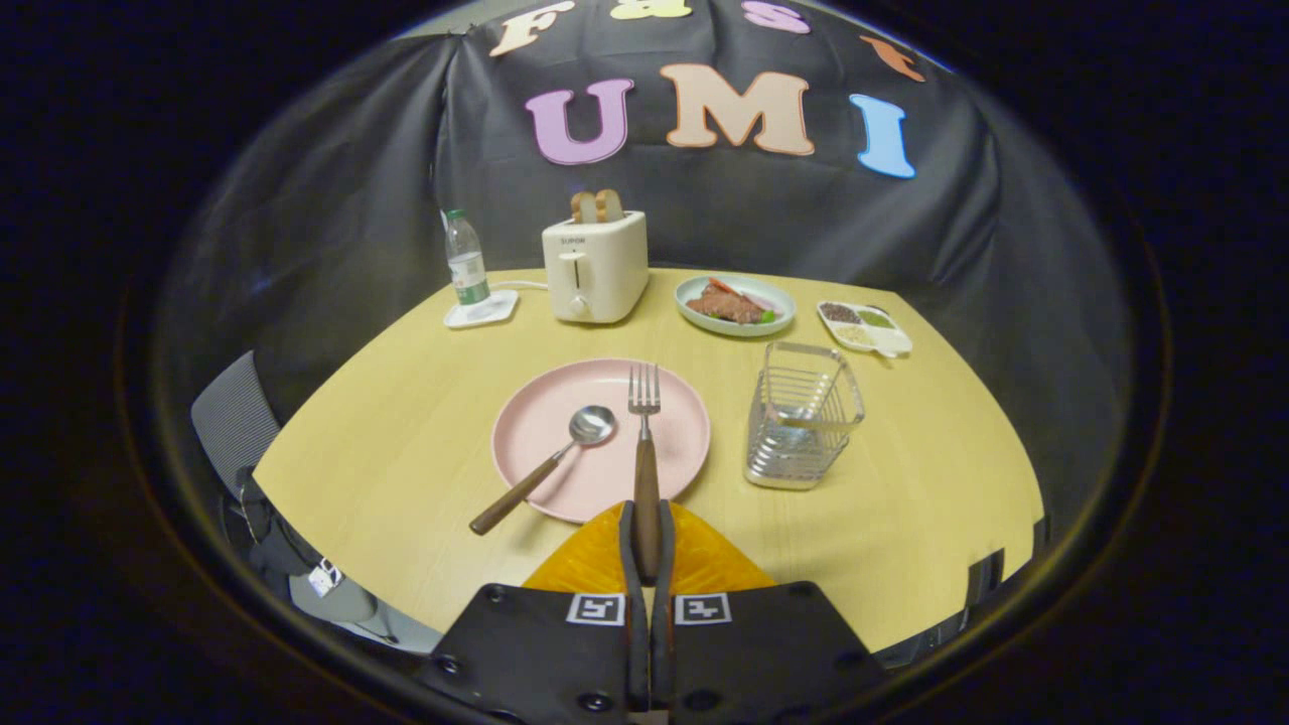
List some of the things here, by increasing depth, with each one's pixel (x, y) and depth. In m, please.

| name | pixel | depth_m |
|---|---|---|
| metal wire basket | [807, 402] | 0.309 |
| spoon with wooden handle | [590, 425] | 0.317 |
| pink plate | [532, 426] | 0.325 |
| white toaster | [597, 272] | 0.439 |
| white divided dish | [892, 341] | 0.441 |
| plastic water bottle | [463, 251] | 0.456 |
| meat | [715, 301] | 0.496 |
| white divided dish | [763, 294] | 0.574 |
| white coaster | [499, 305] | 0.577 |

